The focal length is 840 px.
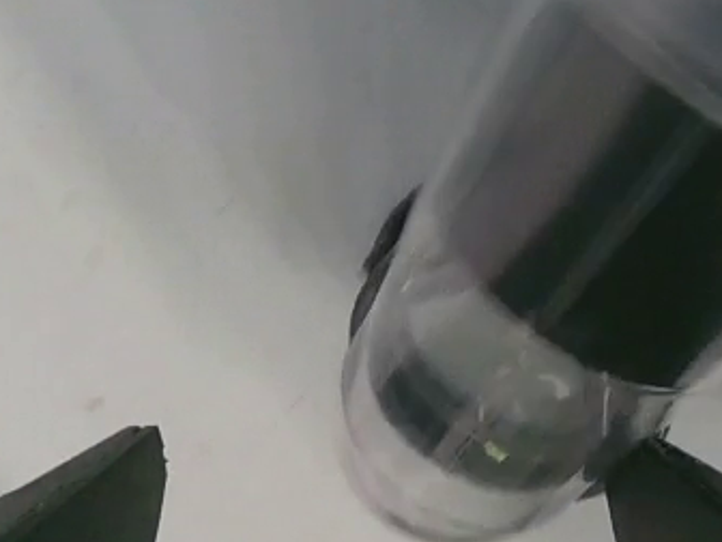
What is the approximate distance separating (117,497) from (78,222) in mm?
117

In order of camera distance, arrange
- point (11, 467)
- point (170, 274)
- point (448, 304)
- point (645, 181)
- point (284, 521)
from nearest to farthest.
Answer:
point (645, 181), point (448, 304), point (170, 274), point (284, 521), point (11, 467)

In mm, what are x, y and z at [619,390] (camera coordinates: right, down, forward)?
(38, 18, 123)

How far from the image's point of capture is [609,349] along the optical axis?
0.12 meters

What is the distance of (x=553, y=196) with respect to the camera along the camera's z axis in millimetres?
113

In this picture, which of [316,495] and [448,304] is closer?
[448,304]

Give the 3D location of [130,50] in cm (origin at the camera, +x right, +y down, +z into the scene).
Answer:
(-5.1, -4.9, 19.2)

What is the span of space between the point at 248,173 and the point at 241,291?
3.3 centimetres

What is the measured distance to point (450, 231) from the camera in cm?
12.9

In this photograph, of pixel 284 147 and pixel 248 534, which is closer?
pixel 284 147

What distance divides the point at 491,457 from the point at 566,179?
0.161 ft

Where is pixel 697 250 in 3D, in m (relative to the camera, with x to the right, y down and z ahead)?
(0.043, -0.003, 0.106)

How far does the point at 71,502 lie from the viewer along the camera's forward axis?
107 millimetres

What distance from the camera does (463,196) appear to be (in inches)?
5.02

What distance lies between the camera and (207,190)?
0.667 ft

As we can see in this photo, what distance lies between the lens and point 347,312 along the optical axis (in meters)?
0.20

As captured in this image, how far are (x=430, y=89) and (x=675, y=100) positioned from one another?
75 mm

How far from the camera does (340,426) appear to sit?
22.5 cm

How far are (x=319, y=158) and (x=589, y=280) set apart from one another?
0.287 feet

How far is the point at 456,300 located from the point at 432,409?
20 mm

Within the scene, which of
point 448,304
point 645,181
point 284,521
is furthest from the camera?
point 284,521

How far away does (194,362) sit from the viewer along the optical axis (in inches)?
9.27
